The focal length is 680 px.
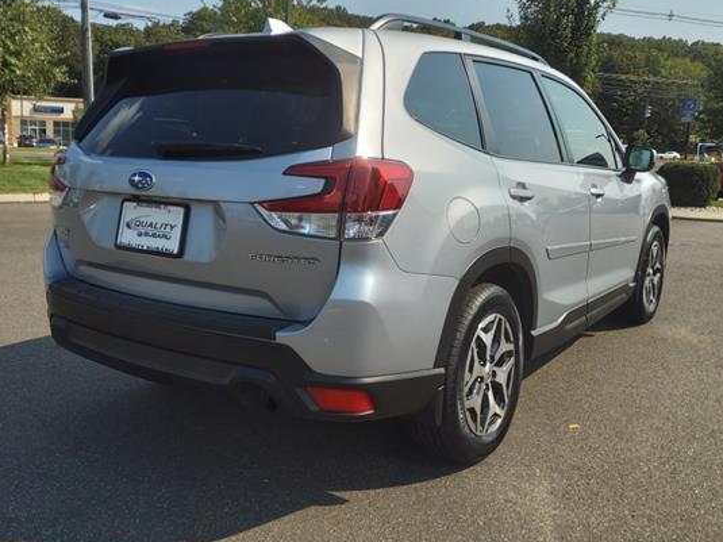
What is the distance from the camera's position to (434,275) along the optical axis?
2493 millimetres

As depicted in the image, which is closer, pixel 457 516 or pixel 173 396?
pixel 457 516

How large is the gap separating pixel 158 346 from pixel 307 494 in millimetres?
849

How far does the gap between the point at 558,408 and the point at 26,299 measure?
4.57 meters

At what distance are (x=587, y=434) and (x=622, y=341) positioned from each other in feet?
5.98

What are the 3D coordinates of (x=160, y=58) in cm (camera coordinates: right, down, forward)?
(-88, -93, 296)

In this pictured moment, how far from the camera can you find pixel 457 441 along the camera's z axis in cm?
281

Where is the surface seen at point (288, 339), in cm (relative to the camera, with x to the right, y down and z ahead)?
(-25, 24, 234)

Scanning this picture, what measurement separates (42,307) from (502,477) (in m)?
4.24

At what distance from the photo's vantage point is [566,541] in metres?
2.47

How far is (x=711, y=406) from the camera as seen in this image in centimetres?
375

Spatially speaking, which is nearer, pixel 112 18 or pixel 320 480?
pixel 320 480

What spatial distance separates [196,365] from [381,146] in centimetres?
104

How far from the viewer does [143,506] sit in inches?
105

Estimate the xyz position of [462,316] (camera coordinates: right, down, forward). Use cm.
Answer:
(40, 18, 269)

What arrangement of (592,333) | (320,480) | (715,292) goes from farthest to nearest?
(715,292) → (592,333) → (320,480)

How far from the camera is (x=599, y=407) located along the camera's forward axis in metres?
3.71

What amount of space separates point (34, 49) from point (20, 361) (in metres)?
19.0

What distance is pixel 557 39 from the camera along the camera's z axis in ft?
79.2

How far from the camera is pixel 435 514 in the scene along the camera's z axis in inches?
104

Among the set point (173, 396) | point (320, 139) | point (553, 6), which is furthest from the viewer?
point (553, 6)

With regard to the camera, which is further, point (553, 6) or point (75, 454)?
point (553, 6)

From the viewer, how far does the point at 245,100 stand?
262 cm
